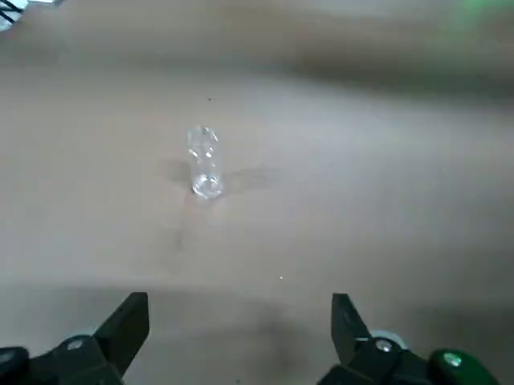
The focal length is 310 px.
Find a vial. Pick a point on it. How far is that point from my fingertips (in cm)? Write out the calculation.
Where the fingertips would meet: pixel (241, 297), depth ≈ 15.6 cm
Vial: pixel (202, 139), depth ≈ 34.6 cm
Ahead = object depth − fingertip depth = 34.6 − 15.6 = 19.0 cm
Right of the fingertips ≈ -5.3 cm
Down from the fingertips ≈ -11.4 cm
Straight-line distance = √(ahead² + right² + down²) = √(19.0² + (-5.3)² + (-11.4)²) = 22.8 cm
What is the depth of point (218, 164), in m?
0.327
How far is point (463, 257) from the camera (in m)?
0.285
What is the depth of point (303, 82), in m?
0.415
